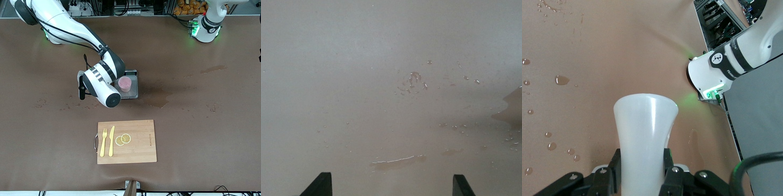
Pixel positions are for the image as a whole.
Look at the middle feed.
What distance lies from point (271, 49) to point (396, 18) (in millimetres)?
394

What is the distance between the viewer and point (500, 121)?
0.613 m

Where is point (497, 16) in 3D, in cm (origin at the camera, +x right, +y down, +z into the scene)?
(29.7, -22.7, 56.5)

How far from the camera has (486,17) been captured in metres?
0.569

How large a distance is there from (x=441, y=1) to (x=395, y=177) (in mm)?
564

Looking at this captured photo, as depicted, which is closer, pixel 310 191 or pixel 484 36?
pixel 310 191

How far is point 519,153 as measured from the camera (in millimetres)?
623

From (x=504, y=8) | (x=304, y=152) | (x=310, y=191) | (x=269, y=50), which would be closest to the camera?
(x=310, y=191)

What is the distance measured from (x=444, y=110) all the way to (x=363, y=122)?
0.261 m

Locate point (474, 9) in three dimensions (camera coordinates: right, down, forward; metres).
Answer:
(0.232, -0.246, 0.570)

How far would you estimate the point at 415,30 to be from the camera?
60.0 centimetres

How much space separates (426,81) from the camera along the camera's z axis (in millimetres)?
621

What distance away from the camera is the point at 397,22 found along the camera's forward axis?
0.602 m

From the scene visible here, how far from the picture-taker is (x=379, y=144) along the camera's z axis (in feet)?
2.216

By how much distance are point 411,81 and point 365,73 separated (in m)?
0.140

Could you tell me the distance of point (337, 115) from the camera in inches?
26.58

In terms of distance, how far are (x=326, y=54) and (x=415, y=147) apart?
0.403 meters

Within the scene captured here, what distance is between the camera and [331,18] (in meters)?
0.624

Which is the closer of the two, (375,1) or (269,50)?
(375,1)

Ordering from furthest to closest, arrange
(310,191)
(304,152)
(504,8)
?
(304,152), (504,8), (310,191)

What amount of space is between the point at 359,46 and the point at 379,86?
0.130 m

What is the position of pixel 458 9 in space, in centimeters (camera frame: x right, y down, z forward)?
(19.0, -24.7, 57.5)
